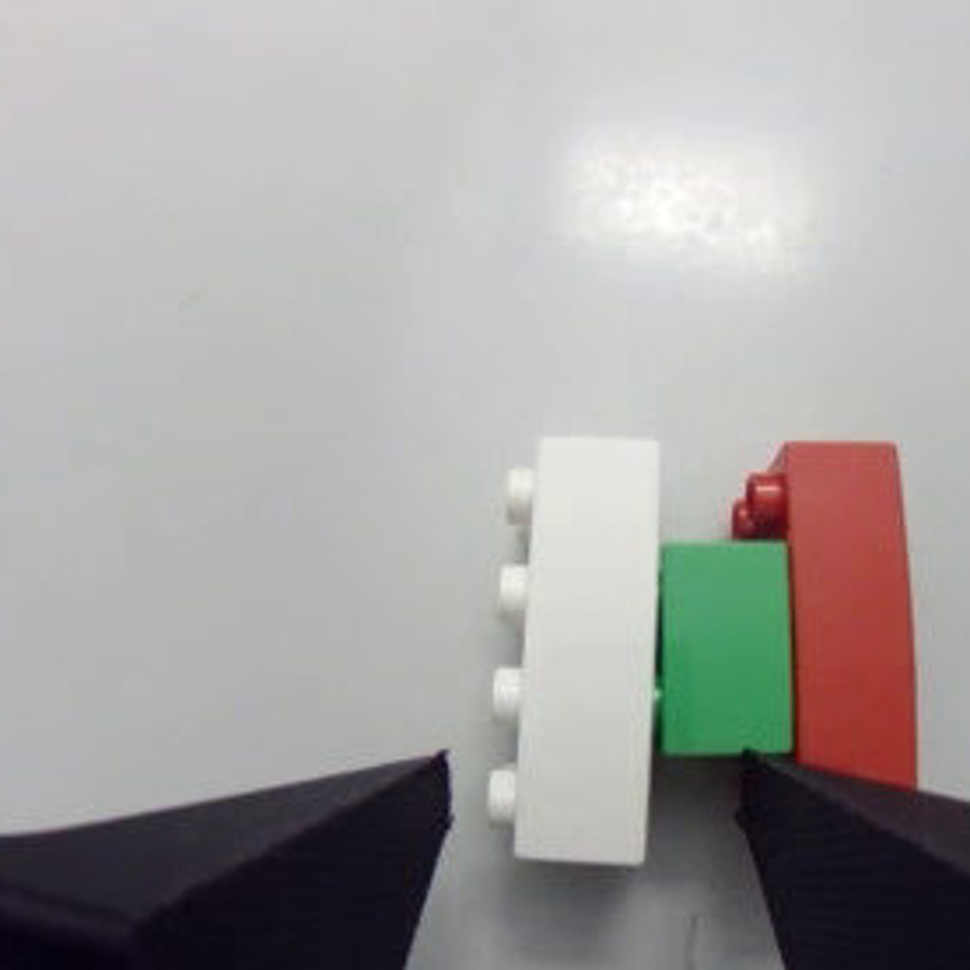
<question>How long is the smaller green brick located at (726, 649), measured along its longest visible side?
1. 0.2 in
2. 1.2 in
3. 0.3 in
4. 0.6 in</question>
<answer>2</answer>
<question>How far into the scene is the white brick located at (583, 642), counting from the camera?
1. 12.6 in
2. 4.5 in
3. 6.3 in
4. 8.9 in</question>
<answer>2</answer>
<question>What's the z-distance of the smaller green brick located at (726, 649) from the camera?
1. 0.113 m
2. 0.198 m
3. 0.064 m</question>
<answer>1</answer>
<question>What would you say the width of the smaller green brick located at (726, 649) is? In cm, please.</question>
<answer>1.9 cm</answer>
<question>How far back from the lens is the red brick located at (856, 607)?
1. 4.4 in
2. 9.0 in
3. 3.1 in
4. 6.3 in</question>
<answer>1</answer>
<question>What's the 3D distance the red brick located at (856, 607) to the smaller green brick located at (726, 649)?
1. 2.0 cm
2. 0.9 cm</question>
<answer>1</answer>
